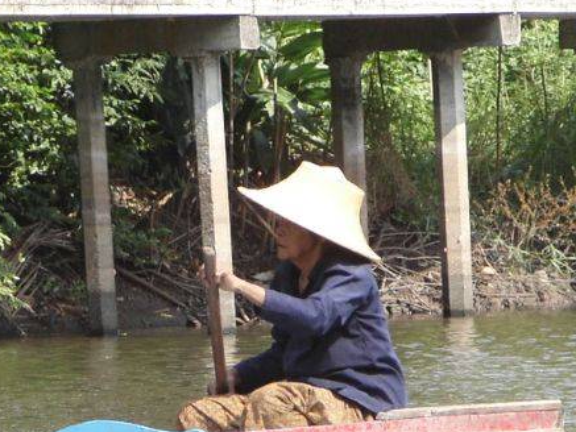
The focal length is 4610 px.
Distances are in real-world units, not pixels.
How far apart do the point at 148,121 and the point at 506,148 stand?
165 inches

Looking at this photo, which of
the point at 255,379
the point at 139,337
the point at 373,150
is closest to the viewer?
the point at 255,379

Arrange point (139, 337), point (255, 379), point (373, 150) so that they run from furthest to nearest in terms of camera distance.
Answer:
point (373, 150), point (139, 337), point (255, 379)

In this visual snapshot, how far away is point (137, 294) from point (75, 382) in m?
11.3

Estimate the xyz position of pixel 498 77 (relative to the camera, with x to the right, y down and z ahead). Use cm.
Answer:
(199, -131, 4358)

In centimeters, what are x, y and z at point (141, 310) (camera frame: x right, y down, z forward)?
(-125, 80, 3926)

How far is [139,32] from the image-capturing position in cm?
3588

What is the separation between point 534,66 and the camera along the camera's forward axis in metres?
45.7

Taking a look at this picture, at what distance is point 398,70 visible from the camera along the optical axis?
45247 mm

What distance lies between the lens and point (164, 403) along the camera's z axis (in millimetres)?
25464

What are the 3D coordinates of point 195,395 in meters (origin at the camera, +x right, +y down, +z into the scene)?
(-0.53, 1.04, 26.58)

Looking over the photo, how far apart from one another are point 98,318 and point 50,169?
12.4 feet

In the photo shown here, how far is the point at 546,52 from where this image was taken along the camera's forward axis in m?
46.2

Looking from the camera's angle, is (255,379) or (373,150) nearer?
(255,379)

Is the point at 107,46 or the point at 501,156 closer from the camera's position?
the point at 107,46

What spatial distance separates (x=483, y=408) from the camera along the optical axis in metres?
18.0

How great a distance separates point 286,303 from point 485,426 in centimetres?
134

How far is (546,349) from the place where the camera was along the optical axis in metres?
30.9

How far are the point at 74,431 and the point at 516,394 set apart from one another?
323 inches

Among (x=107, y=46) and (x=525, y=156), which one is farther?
(x=525, y=156)

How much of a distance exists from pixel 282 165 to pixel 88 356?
10.6 metres

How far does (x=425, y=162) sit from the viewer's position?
43583mm

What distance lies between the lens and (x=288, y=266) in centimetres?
1796
